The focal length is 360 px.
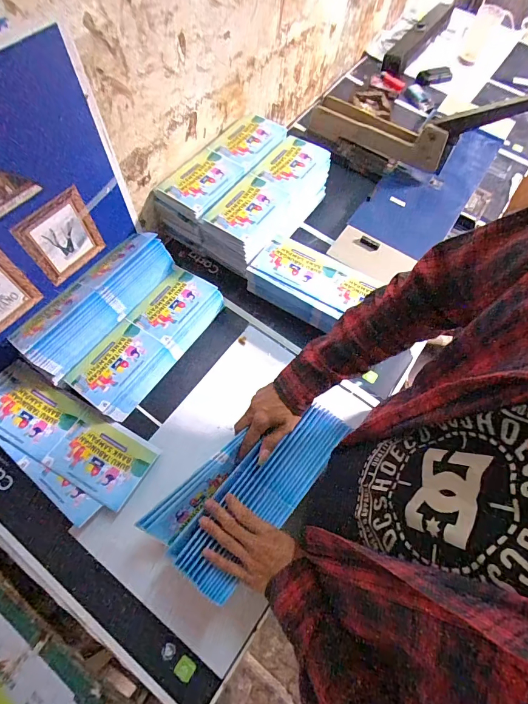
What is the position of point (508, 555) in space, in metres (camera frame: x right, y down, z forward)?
(0.140, 0.116, 0.205)

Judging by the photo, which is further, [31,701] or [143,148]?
[143,148]

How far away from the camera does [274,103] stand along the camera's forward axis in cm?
91.2

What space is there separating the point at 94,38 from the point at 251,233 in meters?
0.346

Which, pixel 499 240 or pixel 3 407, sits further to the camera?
pixel 3 407

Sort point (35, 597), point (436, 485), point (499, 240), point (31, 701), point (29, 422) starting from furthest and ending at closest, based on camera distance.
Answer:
point (29, 422) → point (35, 597) → point (31, 701) → point (499, 240) → point (436, 485)

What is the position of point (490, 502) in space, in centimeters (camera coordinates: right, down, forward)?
(14.8, 9.9, 23.4)

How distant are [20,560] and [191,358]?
42.6 centimetres

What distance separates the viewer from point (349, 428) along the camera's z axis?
0.560 metres

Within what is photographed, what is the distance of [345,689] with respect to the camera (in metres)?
0.343

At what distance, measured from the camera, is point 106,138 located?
0.581 meters

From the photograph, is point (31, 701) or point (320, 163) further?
point (320, 163)

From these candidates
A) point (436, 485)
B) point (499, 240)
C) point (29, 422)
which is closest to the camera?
point (436, 485)

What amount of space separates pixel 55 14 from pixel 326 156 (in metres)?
0.538

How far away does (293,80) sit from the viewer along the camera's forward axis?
931 mm

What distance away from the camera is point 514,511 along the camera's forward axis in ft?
0.716

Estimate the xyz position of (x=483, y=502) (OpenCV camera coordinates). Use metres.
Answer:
(0.146, 0.100, 0.239)

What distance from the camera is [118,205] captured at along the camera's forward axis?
0.679 meters

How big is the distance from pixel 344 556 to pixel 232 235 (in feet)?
1.821

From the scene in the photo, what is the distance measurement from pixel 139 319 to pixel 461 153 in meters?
0.926

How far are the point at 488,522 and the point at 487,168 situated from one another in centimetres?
108.5

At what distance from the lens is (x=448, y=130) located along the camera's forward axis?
815mm

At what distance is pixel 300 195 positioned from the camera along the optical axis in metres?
0.848
